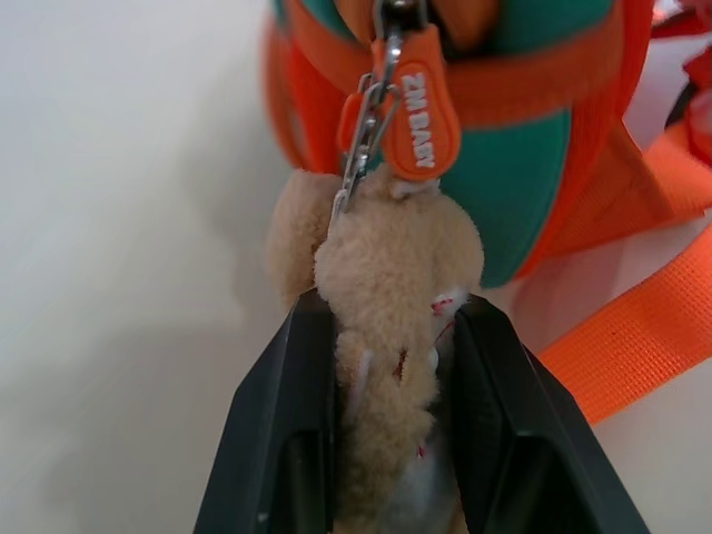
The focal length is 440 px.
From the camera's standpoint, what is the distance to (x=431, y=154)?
0.228 ft

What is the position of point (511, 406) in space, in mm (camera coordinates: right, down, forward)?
(21, 18, 58)

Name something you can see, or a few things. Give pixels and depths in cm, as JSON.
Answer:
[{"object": "tan plush charm", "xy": [391, 289], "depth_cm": 6.8}]

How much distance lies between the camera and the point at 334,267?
0.247 ft

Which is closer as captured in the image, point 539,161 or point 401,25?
point 401,25

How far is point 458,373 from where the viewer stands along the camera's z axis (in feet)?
0.23

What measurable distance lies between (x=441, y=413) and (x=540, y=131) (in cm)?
5.7

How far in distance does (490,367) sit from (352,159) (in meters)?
0.04

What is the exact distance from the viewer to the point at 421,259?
72 millimetres

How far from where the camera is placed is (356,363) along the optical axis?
6.6 cm

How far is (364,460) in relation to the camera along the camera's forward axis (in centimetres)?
6.5

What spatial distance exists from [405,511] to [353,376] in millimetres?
23

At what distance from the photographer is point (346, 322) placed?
6.9cm

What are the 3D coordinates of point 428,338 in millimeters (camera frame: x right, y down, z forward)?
(11, 11, 69)

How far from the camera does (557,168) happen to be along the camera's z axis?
92 mm

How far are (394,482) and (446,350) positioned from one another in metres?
0.02
